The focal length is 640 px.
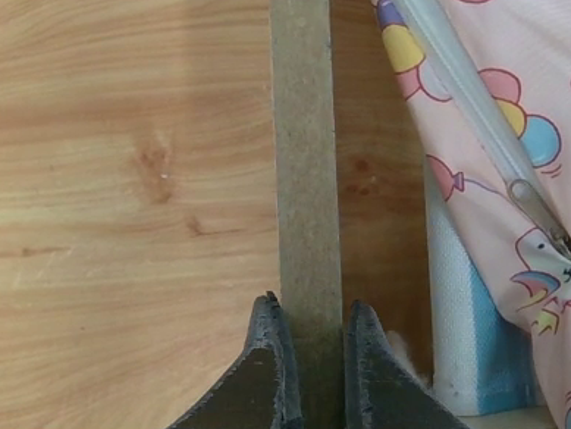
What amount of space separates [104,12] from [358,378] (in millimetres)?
251

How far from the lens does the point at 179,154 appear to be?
288 mm

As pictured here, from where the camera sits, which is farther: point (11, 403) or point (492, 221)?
point (11, 403)

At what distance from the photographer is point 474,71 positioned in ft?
0.572

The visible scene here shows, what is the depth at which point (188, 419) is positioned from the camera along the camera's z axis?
8.2 cm

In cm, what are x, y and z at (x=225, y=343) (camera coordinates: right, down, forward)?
(-2.6, 5.6, 27.8)

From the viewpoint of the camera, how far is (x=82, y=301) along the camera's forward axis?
286 millimetres

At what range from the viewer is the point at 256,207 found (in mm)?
283

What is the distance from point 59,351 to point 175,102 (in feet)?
0.400

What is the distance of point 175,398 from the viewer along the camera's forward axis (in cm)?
27.8

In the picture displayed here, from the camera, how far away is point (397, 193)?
27.7cm

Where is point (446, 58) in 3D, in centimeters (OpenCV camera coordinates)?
(4.5, -4.3, 17.5)

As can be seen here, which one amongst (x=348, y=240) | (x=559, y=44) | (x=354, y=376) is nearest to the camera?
(x=354, y=376)

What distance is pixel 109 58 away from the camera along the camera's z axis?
296 mm

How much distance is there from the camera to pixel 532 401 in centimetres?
20.4

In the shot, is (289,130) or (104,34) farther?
(104,34)

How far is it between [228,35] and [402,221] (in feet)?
0.375

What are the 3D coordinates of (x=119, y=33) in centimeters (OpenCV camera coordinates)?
(-7.4, -8.2, 29.7)

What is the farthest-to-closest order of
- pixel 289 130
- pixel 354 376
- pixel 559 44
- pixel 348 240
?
1. pixel 348 240
2. pixel 559 44
3. pixel 289 130
4. pixel 354 376

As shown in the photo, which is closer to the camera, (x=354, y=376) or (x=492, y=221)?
(x=354, y=376)

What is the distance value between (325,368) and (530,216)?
102 millimetres

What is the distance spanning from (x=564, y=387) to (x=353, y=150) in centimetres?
14.2
